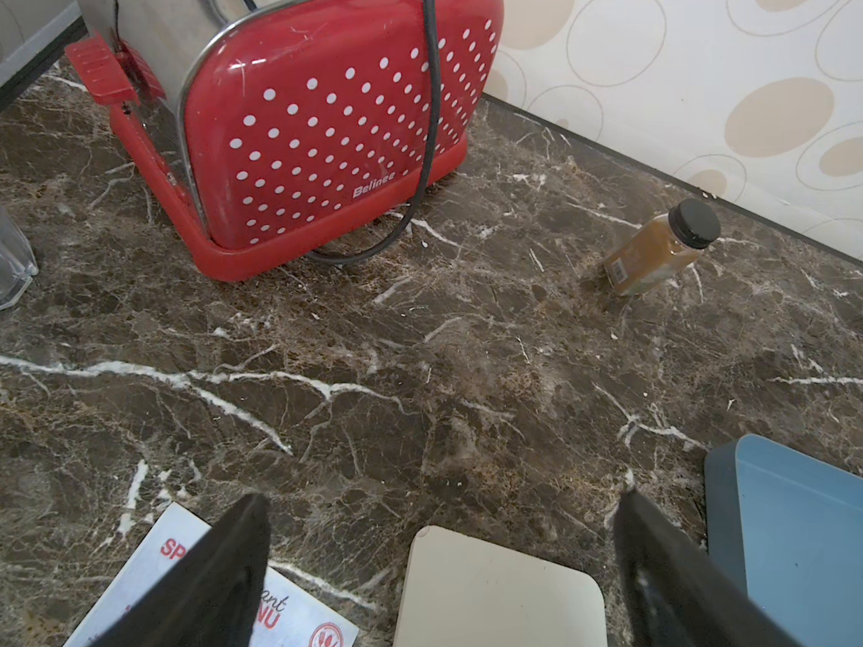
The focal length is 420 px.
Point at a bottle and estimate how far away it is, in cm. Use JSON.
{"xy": [671, 240], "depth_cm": 37.2}
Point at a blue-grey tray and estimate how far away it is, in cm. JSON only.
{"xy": [853, 563], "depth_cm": 38.1}
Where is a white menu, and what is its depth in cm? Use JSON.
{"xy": [296, 627], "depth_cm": 25.5}
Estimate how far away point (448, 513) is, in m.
0.306
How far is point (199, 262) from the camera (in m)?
0.310
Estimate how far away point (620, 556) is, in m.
0.094
